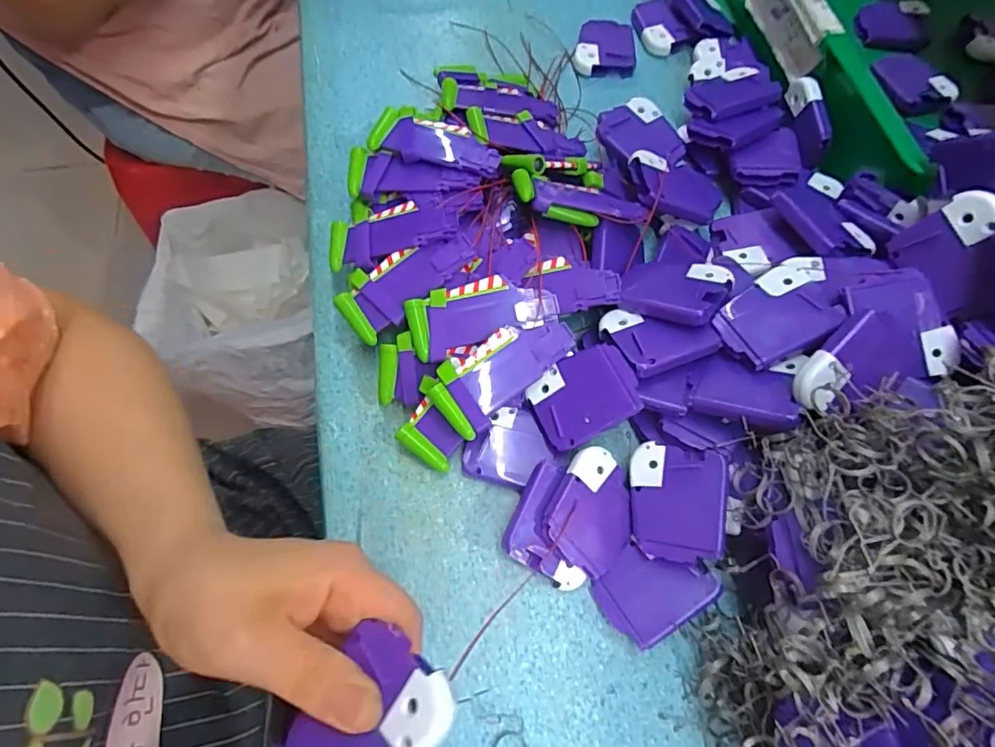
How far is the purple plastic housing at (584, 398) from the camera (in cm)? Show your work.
Opposite edges: (538, 422), (631, 368)
Physical size ≈ 6.3 cm
Size in pixels = √((631 − 538)² + (422 − 368)²) = 108 px
Focal length ≈ 530 px
Depth = focal length × physical size / size in pixels = 530 × 6.3 / 108 = 30.9 cm
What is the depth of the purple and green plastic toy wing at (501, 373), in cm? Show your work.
Opposite edges: (450, 424), (564, 322)
Physical size ≈ 9.2 cm
Size in pixels = √((564 − 450)² + (424 − 322)²) = 153 px
Depth = focal length × physical size / size in pixels = 530 × 9.2 / 153 = 31.9 cm
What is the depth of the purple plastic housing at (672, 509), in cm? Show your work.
Opposite edges: (677, 446), (677, 562)
Physical size ≈ 6.5 cm
Size in pixels = 562 − 446 = 116 px
Depth = focal length × physical size / size in pixels = 530 × 6.5 / 116 = 29.7 cm
